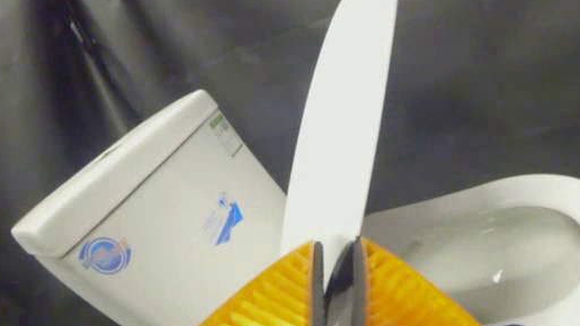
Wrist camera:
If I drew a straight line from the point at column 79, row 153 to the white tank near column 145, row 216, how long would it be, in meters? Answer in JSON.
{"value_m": 0.375}
